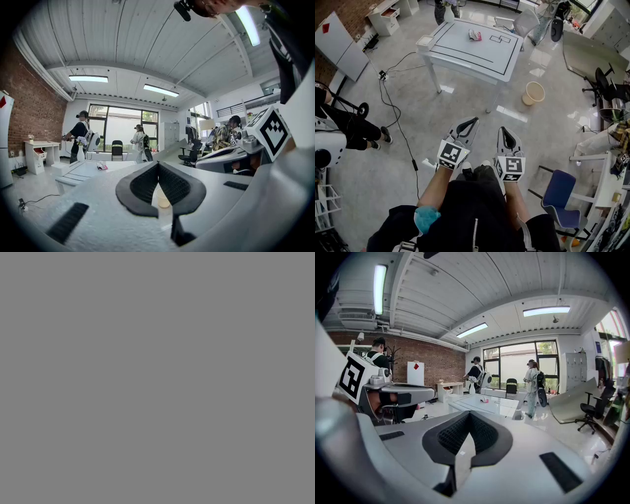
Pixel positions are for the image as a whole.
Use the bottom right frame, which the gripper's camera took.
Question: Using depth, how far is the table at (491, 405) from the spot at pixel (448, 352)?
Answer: 343cm

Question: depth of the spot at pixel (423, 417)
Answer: 159cm

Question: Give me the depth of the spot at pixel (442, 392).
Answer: 277cm

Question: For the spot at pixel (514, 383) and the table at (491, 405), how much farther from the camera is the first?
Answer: 207cm

